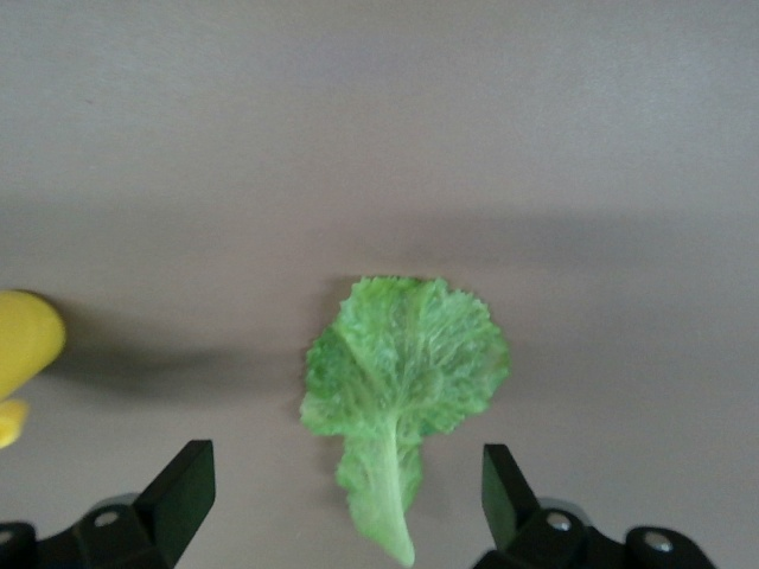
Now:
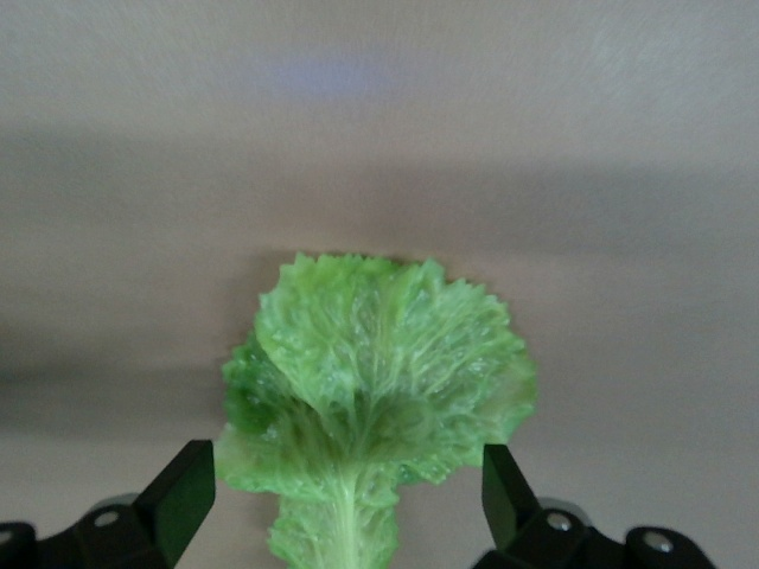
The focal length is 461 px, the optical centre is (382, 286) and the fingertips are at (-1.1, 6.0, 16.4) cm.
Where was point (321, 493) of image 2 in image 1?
[374, 433]
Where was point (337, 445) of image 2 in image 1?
[384, 399]
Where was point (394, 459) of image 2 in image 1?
[420, 409]
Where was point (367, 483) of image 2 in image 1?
[402, 427]
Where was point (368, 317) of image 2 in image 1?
[400, 316]
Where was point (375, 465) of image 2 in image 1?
[408, 414]
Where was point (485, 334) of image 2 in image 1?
[475, 325]
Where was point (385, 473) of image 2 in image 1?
[413, 423]
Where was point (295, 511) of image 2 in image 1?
[356, 448]
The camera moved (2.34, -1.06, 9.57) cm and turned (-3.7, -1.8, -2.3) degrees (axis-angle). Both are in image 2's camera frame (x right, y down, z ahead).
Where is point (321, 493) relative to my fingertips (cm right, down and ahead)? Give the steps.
Same point in image 1: (374, 433)
Lens distortion: small
With the camera's turn undone = (374, 433) rotated by (3.7, 1.8, 2.3) degrees = (383, 401)
Parallax in y = 401 - 493 = -92 px
Pixels from centre = 401 - 286 = 115 px
Depth = (focal length · move down - pixels from centre · move ahead) / parallax = (461 · (-1.06) - 115 · 9.57) / (-92) = (-488.66 - 1100.55) / (-92) = -1589.21 / (-92) = 17.3 cm
Right of the camera = (x - centre x) · depth / focal length = (321 - 382) · 17.3 / 461 = -2.3 cm
Down from the camera = (y - centre y) · depth / focal length = (493 - 286) · 17.3 / 461 = 7.8 cm
From the fingertips = (right, down, depth) - fingertips = (-2.3, 7.8, 17.3) - (-1.1, 6.0, 16.4) = (-1.2, 1.8, 0.9) cm
Between the fingers? no
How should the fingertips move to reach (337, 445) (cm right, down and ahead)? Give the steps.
Same point in image 1: (384, 399)
Lens distortion: small
With the camera's turn undone = (384, 399) rotated by (3.7, 1.8, 2.3) degrees = (394, 368)
Parallax in y = 368 - 445 = -77 px
Pixels from centre = 368 - 286 = 82 px
Depth = (focal length · move down - pixels from centre · move ahead) / parallax = (461 · (-1.06) - 82 · 9.57) / (-77) = (-488.66 - 784.74) / (-77) = -1273.4 / (-77) = 16.5 cm
Right of the camera = (x - centre x) · depth / focal length = (337 - 382) · 16.5 / 461 = -1.6 cm
Down from the camera = (y - centre y) · depth / focal length = (445 - 286) · 16.5 / 461 = 5.7 cm
From the fingertips = (right, down, depth) - fingertips = (-1.6, 5.7, 16.5) - (-1.1, 6.0, 16.4) = (-0.5, -0.3, 0.1) cm
Between the fingers? yes
